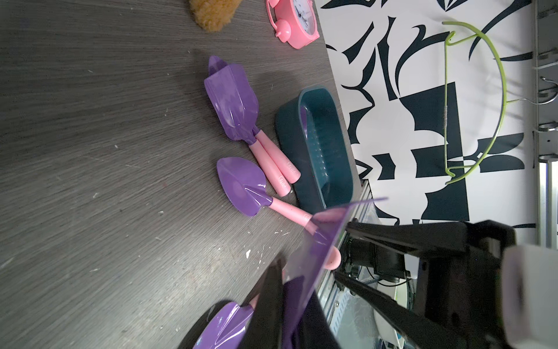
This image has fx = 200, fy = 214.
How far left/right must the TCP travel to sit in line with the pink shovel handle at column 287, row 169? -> right: 0.007m
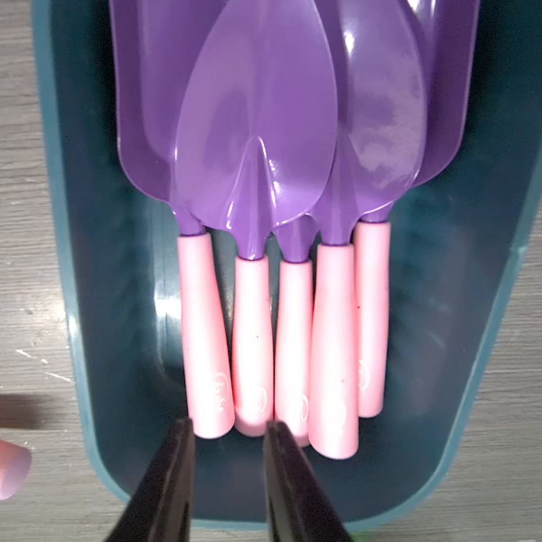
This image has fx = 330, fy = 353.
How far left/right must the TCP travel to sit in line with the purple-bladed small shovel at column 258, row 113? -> right: 0.008m
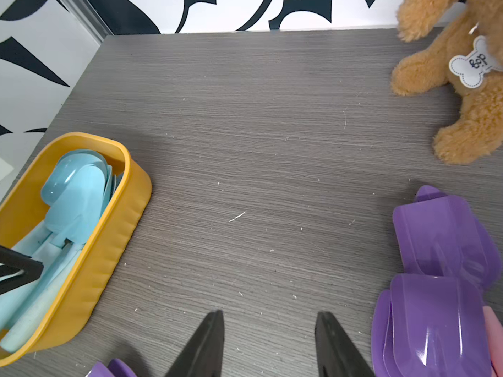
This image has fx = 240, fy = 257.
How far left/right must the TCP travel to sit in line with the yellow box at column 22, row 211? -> left: 0.342m
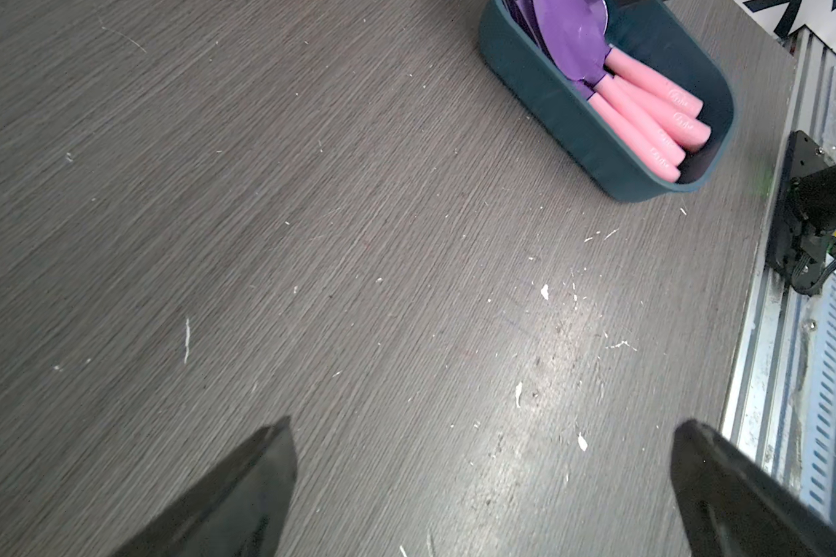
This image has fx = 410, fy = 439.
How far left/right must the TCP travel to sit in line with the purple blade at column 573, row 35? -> right: 0.090m
